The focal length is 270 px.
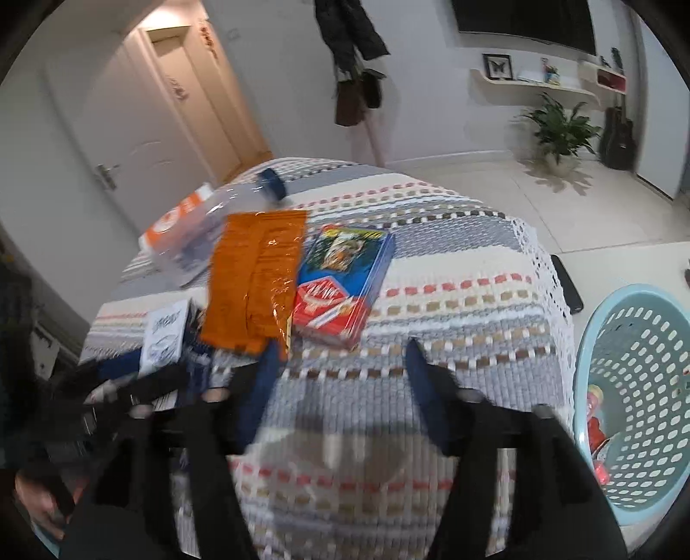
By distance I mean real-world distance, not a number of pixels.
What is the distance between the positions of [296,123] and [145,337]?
1.694 metres

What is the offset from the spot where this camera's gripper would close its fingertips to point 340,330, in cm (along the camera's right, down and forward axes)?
(-0.3, -0.6, 2.7)

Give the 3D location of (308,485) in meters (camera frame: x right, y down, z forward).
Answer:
(-0.021, 0.119, 0.119)

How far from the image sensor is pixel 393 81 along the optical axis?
3.995 feet

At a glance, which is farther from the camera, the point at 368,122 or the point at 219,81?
the point at 219,81

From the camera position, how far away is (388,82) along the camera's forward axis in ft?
4.030

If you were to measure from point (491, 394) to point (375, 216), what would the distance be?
177 mm

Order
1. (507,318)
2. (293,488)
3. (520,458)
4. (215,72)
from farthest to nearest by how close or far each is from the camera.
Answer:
(215,72), (507,318), (293,488), (520,458)

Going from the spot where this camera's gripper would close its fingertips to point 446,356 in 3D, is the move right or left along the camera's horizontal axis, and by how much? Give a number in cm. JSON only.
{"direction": "right", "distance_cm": 5.9}

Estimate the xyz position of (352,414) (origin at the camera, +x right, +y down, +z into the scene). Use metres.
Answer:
(0.005, 0.079, 0.141)

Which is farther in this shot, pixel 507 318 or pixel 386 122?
pixel 386 122

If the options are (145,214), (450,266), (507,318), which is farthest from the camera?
(145,214)

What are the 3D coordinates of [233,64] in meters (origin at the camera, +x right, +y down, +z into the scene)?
(-0.697, -1.352, 1.139)

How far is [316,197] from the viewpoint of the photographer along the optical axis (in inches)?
11.26

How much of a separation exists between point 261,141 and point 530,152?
2946 millimetres

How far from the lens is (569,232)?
37.88 inches

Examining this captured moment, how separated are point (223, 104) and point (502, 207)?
3.113 metres

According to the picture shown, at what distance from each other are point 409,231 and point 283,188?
0.144m

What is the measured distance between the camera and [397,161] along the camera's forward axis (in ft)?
5.405

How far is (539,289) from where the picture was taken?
163 mm

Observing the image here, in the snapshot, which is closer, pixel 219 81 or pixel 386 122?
pixel 386 122

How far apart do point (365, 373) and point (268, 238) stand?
0.115 m

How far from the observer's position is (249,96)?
1.329 m

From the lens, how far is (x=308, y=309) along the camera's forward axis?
0.565 ft

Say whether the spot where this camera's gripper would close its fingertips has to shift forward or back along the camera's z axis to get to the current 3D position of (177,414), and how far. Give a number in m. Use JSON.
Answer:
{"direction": "back", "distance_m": 0.064}

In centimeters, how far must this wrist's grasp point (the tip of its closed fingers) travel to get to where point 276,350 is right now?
3.5

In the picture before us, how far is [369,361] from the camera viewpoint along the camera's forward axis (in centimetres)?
15.9
